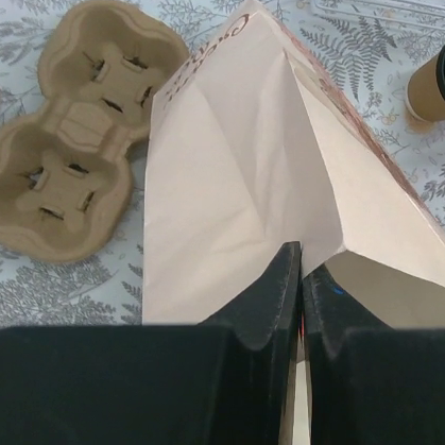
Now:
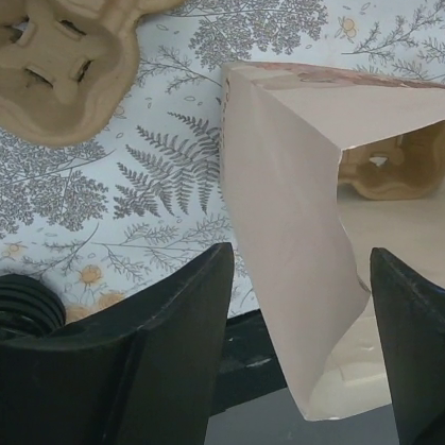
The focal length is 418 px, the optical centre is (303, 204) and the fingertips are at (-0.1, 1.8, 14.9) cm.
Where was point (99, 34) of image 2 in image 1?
[99, 169]
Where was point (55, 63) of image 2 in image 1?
[65, 199]
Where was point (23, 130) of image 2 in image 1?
[39, 251]
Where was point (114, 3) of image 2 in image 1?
[110, 140]
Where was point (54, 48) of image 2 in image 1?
[64, 187]
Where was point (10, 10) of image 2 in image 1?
[29, 161]
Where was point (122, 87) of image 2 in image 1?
[120, 204]
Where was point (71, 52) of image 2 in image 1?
[77, 188]
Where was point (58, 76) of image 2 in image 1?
[67, 209]
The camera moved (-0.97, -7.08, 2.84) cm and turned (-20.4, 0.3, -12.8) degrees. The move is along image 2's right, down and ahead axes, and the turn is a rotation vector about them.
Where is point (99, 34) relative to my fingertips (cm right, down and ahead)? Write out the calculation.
In image 1: (99, 169)
Lens distortion: small
Without the rotation = (99, 169) rotated by (20.4, -0.3, 12.8) degrees = (103, -45)
Parallax in y = -45 - 34 = -79 px
Pixels from centre = -45 - 204 = -249 px
Depth = (focal length × move down - pixels from centre × move ahead) / parallax = (418 × (-7.08) - (-249) × 2.84) / (-79) = (-2959.44 - (-707.16)) / (-79) = -2252.28 / (-79) = 28.5 cm
Right of the camera ≈ -14.1 cm
Down from the camera ≈ -11.8 cm
From the fingertips = (right, down, depth) - fingertips = (-14.1, -11.8, 28.5) - (-0.1, 1.8, 14.9) = (-14.0, -13.6, 13.6) cm
Between the fingers? no
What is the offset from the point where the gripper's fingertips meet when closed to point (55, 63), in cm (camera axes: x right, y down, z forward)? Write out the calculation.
In image 1: (65, 199)
Lens distortion: small
Without the rotation = (65, 199) rotated by (20.4, -0.3, 12.8) degrees = (64, -17)
Parallax in y = -17 - 63 = -80 px
Pixels from centre = -17 - 204 = -221 px
Depth = (focal length × move down - pixels from centre × move ahead) / parallax = (418 × (-7.08) - (-221) × 2.84) / (-80) = (-2959.44 - (-627.64)) / (-80) = -2331.8 / (-80) = 29.1 cm
Right of the camera ≈ -17.5 cm
Down from the camera ≈ -10.0 cm
From the fingertips = (right, down, depth) - fingertips = (-17.5, -10.0, 29.1) - (-0.1, 1.8, 14.9) = (-17.4, -11.8, 14.2) cm
Between the fingers? no
